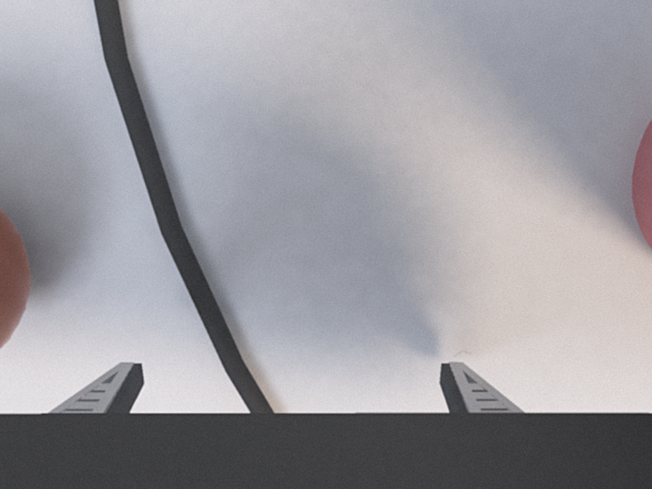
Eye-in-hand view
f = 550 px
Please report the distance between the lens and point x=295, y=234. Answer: 0.134 metres
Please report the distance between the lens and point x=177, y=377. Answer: 0.151 metres
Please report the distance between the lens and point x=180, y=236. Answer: 0.136 metres
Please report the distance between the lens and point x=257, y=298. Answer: 0.140 metres
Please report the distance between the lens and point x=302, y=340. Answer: 0.141 metres
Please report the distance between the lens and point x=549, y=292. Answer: 0.126 metres
